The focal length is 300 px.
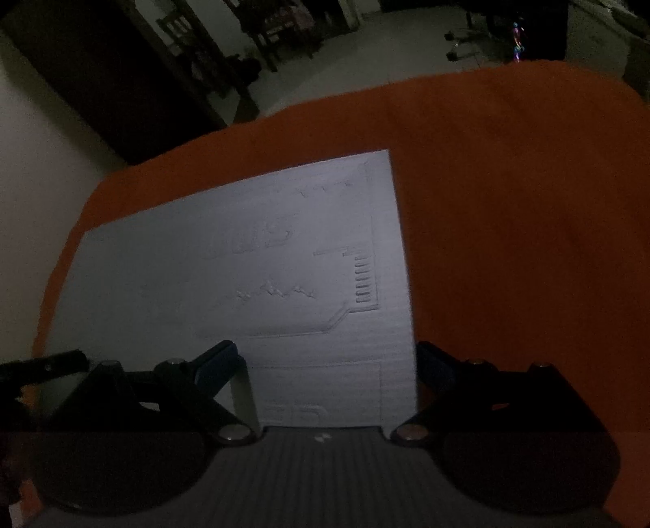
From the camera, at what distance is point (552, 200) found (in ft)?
1.369

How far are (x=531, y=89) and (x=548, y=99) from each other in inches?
2.15

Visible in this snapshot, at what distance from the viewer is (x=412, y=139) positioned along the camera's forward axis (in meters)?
0.585

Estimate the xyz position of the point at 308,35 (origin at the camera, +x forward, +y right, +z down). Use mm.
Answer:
(1948, -156, -2045)

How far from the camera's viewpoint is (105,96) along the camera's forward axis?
999 mm

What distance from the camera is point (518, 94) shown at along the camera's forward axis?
0.529m

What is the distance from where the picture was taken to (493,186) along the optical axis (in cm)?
47.2

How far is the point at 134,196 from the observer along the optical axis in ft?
3.053

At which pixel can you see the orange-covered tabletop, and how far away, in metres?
(528,223), 0.421 metres

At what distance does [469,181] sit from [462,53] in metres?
1.642

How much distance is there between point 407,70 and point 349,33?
1078 millimetres

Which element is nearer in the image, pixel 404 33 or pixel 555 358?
pixel 555 358

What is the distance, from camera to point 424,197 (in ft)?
1.694

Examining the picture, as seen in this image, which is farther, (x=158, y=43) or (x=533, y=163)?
(x=158, y=43)

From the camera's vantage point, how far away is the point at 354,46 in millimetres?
1881

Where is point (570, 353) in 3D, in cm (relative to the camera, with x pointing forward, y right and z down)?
(32.1, 34.6, 10.7)

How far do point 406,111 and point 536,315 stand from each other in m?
0.532
